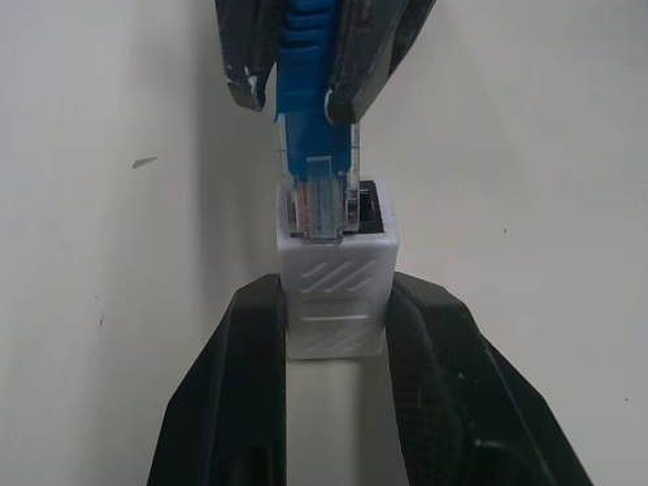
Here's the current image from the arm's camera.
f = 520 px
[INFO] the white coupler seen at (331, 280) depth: 0.087 m
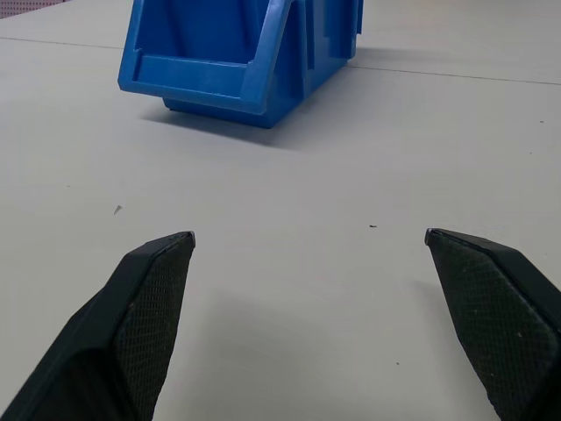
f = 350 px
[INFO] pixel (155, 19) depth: 0.239 m
